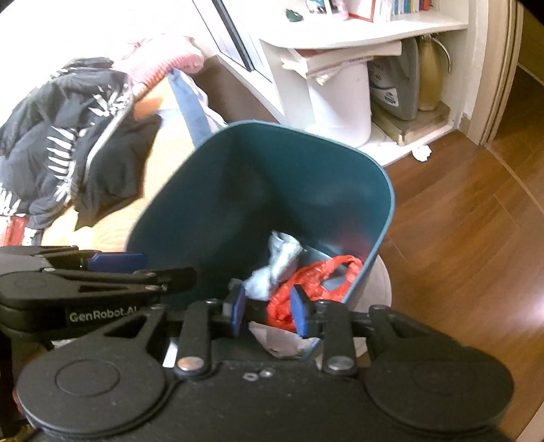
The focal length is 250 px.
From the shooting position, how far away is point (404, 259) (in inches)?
22.64

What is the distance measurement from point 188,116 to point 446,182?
71.9 cm

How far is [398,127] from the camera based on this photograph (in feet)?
2.200

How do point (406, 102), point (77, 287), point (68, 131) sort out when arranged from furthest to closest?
point (406, 102)
point (68, 131)
point (77, 287)

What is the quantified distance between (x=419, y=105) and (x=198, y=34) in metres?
1.406

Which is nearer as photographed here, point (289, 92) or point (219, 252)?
point (219, 252)

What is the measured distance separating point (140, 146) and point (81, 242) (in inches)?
8.66

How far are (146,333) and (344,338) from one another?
0.061 m

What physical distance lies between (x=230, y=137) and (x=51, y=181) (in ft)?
1.749

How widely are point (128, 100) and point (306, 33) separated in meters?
0.409

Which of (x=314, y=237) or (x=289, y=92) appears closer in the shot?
(x=314, y=237)

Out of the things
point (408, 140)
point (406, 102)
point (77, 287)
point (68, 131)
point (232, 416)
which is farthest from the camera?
point (408, 140)

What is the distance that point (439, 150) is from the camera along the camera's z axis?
26.34 inches

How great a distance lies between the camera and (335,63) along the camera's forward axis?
0.467 metres

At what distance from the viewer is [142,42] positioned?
86.7cm

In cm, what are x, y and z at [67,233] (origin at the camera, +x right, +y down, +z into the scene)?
(-43.7, 0.4, 42.8)

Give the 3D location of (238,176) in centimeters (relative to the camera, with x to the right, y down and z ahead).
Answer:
(-3.9, -7.4, 33.4)

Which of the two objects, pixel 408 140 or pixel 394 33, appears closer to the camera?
pixel 394 33

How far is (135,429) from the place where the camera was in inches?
1.29

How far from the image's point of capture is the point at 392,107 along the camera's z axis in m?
0.649

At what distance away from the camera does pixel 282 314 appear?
0.388m

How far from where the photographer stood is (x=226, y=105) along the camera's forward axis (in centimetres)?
112.0

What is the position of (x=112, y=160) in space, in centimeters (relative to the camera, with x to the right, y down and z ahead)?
(-28.1, -12.9, 38.6)
